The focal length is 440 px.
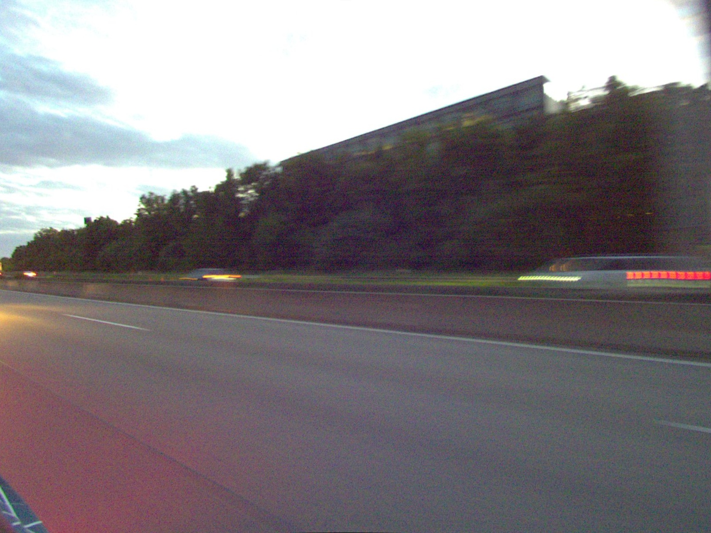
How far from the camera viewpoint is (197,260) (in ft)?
207

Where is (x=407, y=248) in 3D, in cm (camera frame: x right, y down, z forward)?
(505, -165, 4321)

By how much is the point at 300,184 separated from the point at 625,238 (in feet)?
125

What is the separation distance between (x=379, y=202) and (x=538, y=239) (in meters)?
19.9

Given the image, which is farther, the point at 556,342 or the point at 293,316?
the point at 293,316

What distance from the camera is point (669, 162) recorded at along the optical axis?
30114 millimetres

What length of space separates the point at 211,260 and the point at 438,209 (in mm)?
34324

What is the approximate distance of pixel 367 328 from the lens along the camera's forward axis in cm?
1121

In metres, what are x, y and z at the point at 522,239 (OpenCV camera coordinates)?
(13.01, -2.04, 34.76)

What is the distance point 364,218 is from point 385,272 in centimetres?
686

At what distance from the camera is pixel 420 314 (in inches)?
428

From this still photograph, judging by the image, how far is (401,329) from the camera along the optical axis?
10954 millimetres

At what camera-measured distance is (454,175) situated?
130ft

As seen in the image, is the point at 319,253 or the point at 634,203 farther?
the point at 319,253

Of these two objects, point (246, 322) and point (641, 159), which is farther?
point (641, 159)

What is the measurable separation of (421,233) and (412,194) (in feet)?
12.5

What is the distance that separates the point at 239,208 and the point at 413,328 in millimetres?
54061

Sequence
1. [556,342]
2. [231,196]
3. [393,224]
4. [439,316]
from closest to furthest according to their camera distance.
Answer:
[556,342]
[439,316]
[393,224]
[231,196]

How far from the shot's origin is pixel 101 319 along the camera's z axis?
46.9 feet

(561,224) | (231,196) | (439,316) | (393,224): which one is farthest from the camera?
(231,196)

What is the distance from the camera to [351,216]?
48.8 m

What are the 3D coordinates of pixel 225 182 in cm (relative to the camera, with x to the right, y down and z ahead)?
(-1851, -1162, 6274)

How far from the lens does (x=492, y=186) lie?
127 feet
